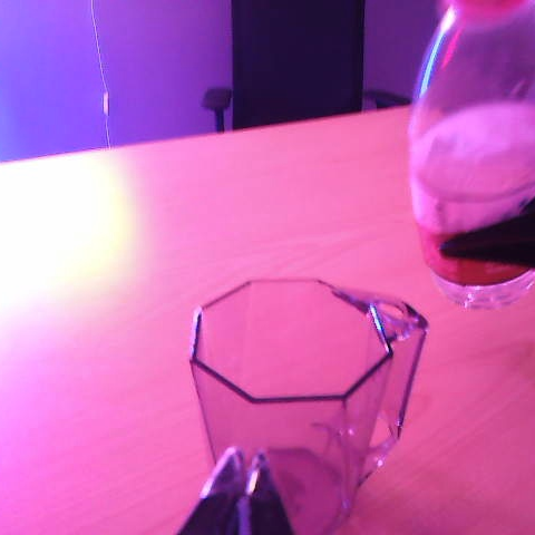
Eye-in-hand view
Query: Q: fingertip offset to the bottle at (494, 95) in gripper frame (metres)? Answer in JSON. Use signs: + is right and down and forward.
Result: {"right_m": 0.085, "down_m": -0.042, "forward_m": 0.144}
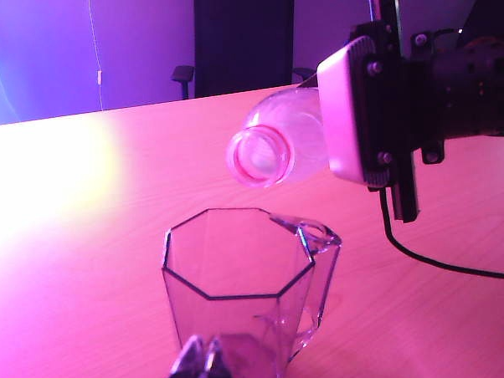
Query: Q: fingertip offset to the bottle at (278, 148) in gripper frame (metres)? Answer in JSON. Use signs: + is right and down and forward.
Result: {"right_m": 0.027, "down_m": -0.006, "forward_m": 0.126}
